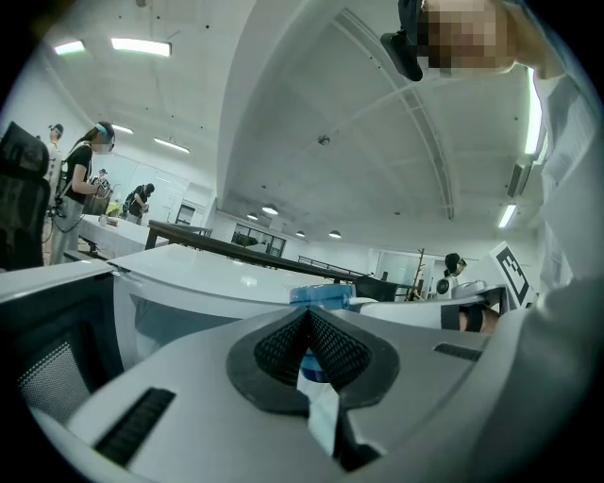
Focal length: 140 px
In this image, the depth of the spot at column 300, row 245 is roughly 612 cm.
In this image, the depth of the spot at column 367, row 178 is roughly 287 cm.
In this image, the depth of the spot at column 183, row 174 is roughly 334 cm.
In this image, the depth of the spot at column 315, row 176 is roughly 327 cm.
In this image, the depth of the spot at column 405, row 164 is roughly 220 cm.
In this image, the depth of the spot at column 426, row 165 is roughly 203 cm.
The estimated depth of the spot at column 353, row 160 from the camera is 253 cm.
